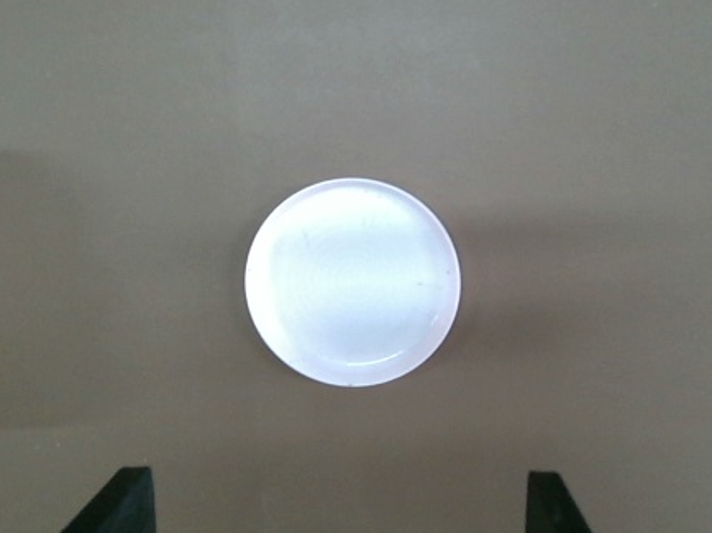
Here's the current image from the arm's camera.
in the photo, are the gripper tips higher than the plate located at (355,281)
Nope.
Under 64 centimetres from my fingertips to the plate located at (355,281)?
Yep.
